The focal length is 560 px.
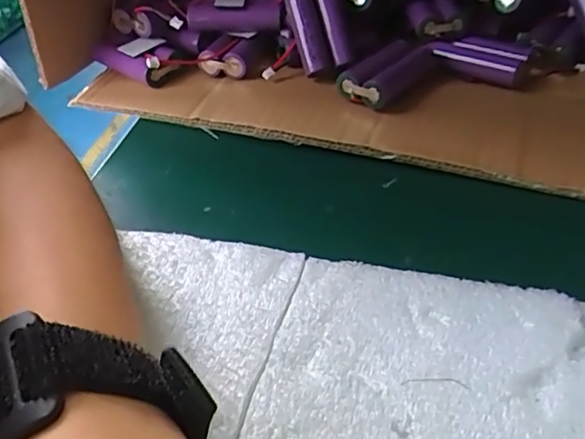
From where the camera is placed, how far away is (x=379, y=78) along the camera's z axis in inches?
13.78

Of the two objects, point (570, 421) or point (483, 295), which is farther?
point (483, 295)

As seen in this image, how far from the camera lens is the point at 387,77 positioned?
1.162ft

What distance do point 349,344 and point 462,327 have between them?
1.82 inches

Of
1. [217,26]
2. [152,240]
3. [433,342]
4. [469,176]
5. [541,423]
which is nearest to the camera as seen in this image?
[541,423]

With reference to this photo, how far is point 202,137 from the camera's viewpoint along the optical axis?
35.6 centimetres

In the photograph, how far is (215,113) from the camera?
362 mm

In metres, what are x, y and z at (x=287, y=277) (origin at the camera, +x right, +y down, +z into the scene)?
(-0.002, 0.026, 0.250)

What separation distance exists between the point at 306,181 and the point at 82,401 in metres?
0.219

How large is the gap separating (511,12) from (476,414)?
29.7 cm

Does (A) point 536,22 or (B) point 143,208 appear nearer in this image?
(B) point 143,208

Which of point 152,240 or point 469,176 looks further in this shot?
point 469,176

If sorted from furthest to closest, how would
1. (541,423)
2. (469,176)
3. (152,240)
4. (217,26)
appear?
(217,26)
(469,176)
(152,240)
(541,423)

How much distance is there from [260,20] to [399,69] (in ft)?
0.347

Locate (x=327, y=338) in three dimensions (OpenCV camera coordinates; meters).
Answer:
(0.014, 0.048, 0.226)

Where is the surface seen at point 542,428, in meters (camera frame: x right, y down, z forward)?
(0.085, 0.071, 0.196)

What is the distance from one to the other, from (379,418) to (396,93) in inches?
8.63

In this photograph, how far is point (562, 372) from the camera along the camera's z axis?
214 mm

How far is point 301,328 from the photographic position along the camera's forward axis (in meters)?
0.230

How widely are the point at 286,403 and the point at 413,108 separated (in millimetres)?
224

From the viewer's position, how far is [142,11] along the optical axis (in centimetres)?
38.2

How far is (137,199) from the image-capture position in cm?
33.3

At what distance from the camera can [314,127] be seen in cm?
33.7
